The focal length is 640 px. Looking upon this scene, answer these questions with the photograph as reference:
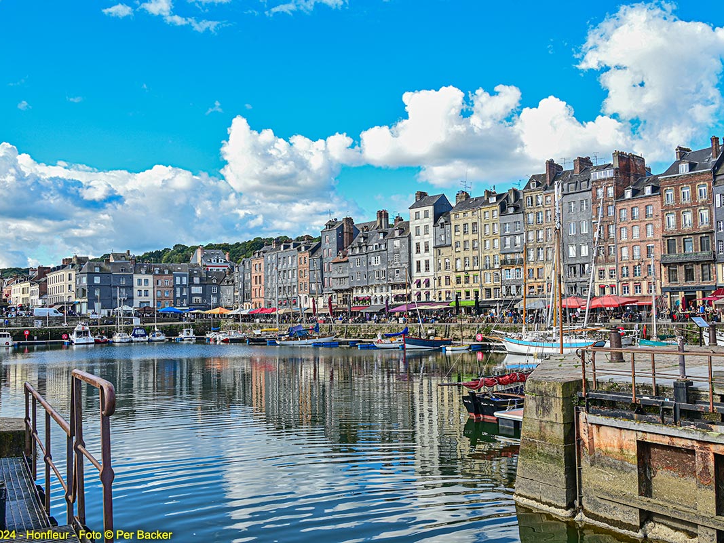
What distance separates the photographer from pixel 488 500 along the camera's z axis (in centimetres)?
1500

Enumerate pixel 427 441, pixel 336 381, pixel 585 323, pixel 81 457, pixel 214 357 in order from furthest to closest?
pixel 214 357 > pixel 585 323 > pixel 336 381 > pixel 427 441 > pixel 81 457

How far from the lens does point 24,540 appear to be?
254 inches

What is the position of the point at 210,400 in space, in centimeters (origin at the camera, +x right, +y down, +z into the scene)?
(-793, 678, 3339)

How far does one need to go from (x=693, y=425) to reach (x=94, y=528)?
11946mm

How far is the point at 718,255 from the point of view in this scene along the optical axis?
63.4m

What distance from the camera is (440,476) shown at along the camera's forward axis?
17.2 meters

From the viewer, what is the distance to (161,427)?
2517cm

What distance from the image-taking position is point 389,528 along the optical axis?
13253 mm

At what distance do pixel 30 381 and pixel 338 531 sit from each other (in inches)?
1503

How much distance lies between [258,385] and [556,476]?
29.3 metres

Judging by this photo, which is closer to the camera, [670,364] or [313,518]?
[313,518]

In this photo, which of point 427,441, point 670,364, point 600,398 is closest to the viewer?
point 600,398

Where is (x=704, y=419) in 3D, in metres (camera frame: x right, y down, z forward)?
(6.22, 2.68, 11.63)

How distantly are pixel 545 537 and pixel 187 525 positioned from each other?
7348mm

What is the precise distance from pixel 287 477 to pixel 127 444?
7578 millimetres

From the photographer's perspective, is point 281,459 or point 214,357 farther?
point 214,357

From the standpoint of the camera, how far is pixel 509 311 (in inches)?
3112

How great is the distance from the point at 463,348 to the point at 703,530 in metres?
54.6

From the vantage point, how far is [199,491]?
52.2ft

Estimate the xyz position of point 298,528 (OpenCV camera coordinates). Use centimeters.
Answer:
(-132, 536, 1330)

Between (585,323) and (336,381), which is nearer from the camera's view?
(336,381)

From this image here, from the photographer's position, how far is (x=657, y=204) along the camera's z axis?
232ft
